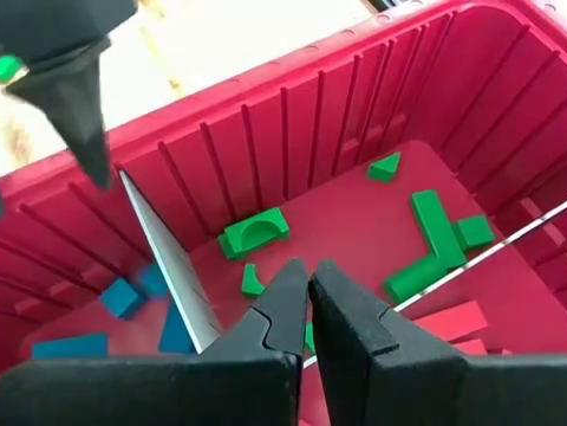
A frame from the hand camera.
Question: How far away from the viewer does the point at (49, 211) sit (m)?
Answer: 0.257

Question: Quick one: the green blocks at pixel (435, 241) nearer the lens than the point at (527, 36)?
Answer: nope

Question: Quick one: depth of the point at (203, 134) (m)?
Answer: 0.275

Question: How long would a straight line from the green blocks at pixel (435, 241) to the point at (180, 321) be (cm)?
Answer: 28.2

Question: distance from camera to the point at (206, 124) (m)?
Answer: 0.267

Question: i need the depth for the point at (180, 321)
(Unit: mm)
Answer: 386

